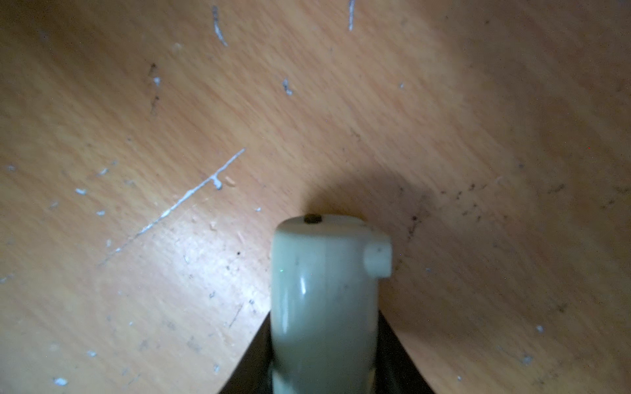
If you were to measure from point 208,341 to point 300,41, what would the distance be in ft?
0.42

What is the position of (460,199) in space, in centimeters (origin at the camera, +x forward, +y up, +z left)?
(8.8, -0.1, -5.8)

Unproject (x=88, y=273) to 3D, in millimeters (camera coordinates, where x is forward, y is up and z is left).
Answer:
(102, -33, 105)

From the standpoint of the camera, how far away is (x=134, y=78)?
8.7cm

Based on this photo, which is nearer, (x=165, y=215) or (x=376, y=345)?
(x=376, y=345)

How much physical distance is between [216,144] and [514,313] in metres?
0.14

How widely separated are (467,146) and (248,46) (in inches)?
3.58

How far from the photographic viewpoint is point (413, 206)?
8.9cm

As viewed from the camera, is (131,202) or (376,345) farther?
(131,202)

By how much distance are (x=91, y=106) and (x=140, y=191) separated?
36mm

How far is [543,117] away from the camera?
0.270 ft

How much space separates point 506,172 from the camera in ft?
0.28

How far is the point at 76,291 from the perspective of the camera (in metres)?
0.10

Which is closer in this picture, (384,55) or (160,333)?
(384,55)

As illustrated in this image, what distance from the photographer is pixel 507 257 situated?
90 millimetres

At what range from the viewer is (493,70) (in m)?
0.08

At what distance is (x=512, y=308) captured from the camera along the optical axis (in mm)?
93
